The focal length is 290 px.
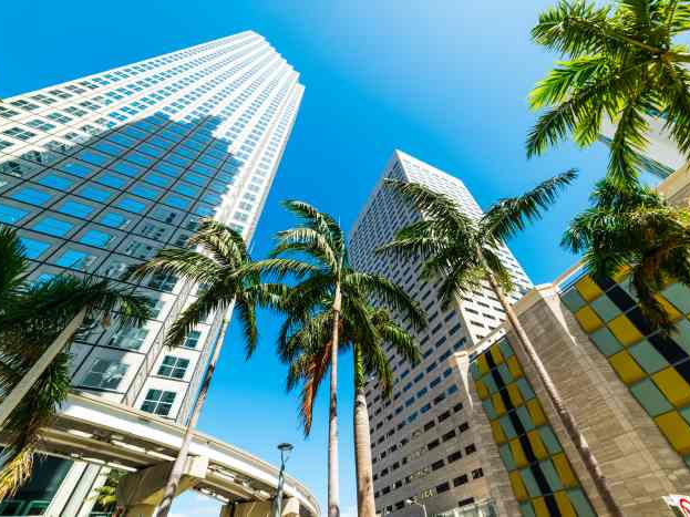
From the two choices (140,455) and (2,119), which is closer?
(140,455)

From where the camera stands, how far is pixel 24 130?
39151 millimetres

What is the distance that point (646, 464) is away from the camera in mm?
15226

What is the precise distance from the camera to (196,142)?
5332cm

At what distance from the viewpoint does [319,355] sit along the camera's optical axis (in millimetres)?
10635

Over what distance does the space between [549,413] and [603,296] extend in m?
9.31

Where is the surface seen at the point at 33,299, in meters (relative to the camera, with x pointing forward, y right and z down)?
(7.68, -7.77, 1.03)

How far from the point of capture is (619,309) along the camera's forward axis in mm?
18546

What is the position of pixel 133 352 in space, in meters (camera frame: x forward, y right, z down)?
(27.67, -19.24, 8.62)

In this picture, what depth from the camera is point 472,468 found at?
41.3 meters

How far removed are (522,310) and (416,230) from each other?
1821 centimetres

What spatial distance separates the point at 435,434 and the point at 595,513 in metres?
35.5

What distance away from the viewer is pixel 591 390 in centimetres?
1848

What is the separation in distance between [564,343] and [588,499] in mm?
9351

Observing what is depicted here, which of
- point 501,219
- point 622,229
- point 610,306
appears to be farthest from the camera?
point 610,306

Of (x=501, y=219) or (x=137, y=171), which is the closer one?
(x=501, y=219)

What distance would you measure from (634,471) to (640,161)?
18426 millimetres

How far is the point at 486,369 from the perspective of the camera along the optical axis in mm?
28041

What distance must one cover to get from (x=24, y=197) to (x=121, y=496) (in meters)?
33.0

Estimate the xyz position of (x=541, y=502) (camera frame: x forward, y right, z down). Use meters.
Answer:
(20.14, 13.83, 17.12)

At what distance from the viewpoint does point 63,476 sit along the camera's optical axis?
21.2 metres

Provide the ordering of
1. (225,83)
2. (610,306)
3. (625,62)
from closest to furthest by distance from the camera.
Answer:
1. (625,62)
2. (610,306)
3. (225,83)

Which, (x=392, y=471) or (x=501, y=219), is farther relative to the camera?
(x=392, y=471)
